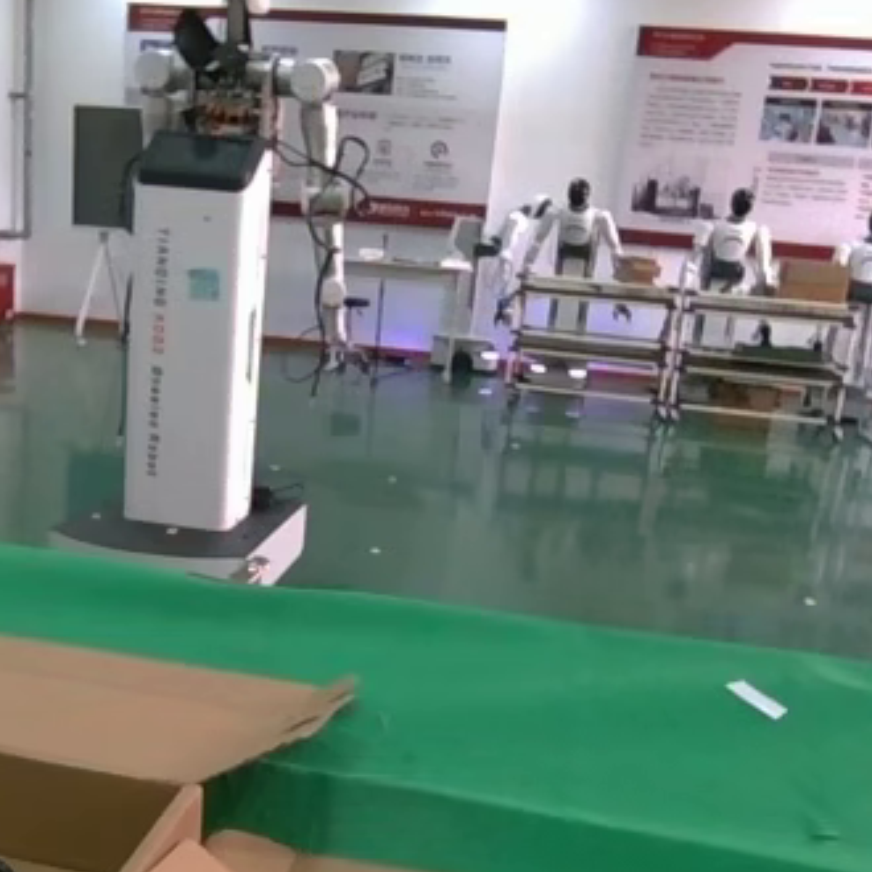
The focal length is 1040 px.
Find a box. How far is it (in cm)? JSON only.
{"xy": [809, 281], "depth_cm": 561.8}
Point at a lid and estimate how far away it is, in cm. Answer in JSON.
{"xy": [80, 706], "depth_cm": 56.6}
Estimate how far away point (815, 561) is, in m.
3.56
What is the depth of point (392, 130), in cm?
620.4
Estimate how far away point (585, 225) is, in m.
5.81
